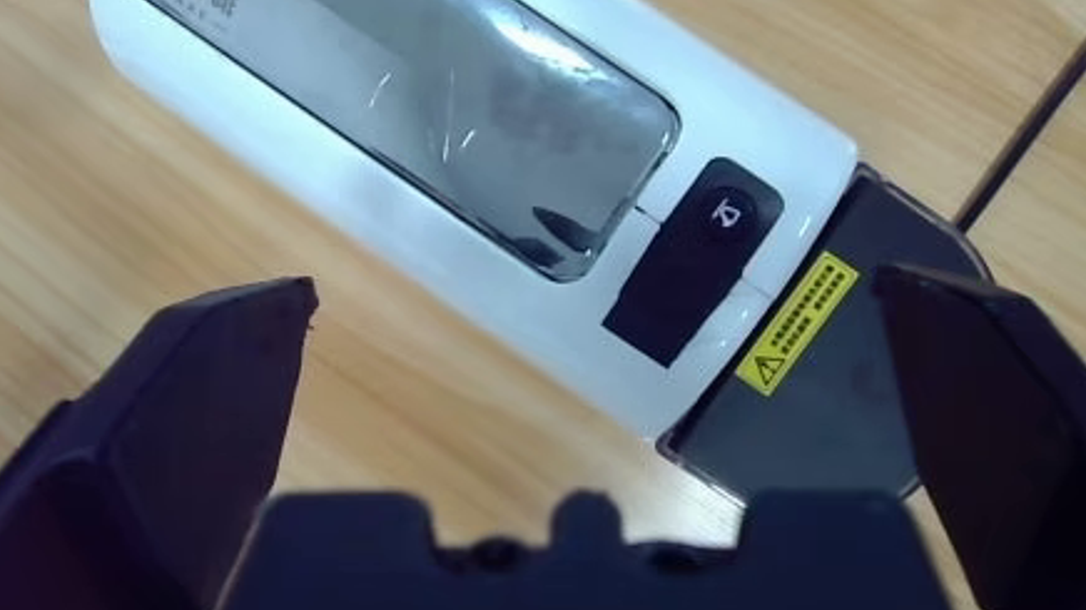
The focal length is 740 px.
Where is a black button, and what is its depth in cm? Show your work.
Position in the image: (696, 250)
Edge pixels: (638, 347), (749, 176)
Span in the image = sqrt((749 - 638)^2 + (347 - 176)^2) = 204 px
Real span: about 4.7 cm
Depth = focal length * real span / span in the image = 740 * 4.7 / 204 = 17.0 cm
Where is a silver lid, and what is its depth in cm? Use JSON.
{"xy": [369, 13], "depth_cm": 17.3}
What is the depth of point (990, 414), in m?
0.09
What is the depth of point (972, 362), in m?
0.10
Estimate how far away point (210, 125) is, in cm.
20.4
